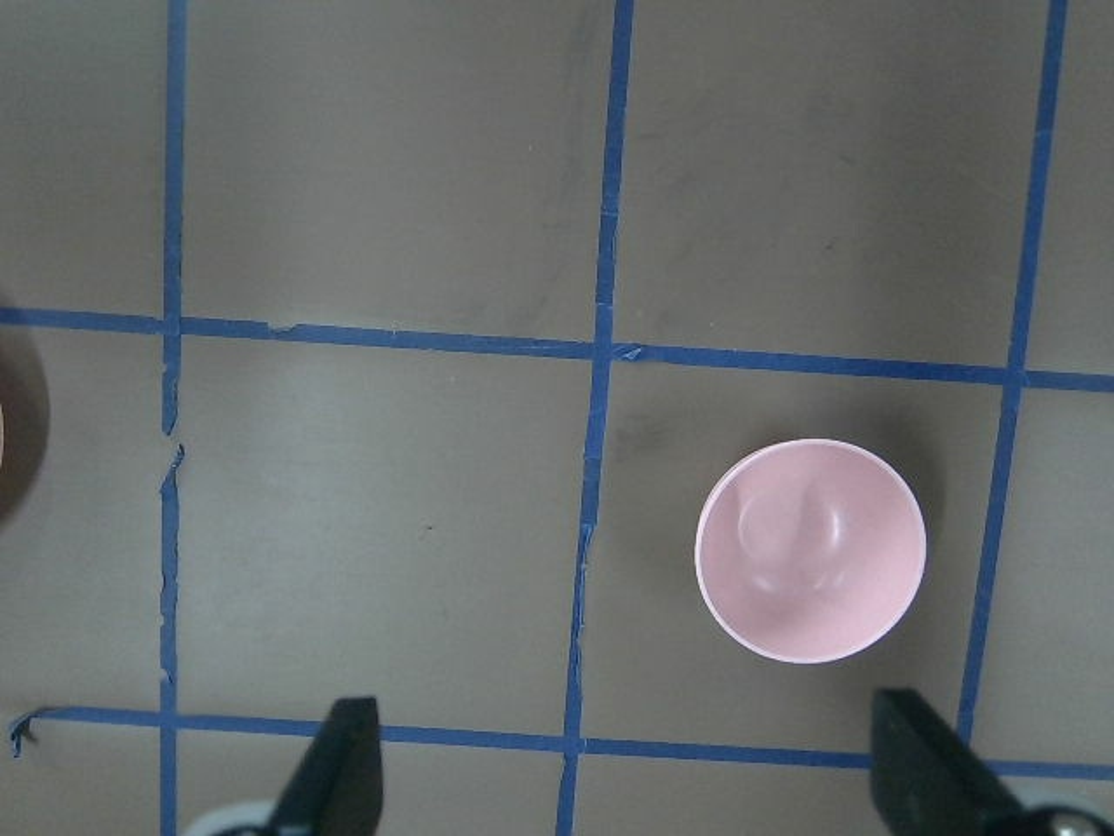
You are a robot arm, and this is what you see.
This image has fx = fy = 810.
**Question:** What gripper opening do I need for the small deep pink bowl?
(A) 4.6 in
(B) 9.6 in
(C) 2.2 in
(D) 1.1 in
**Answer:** (A) 4.6 in

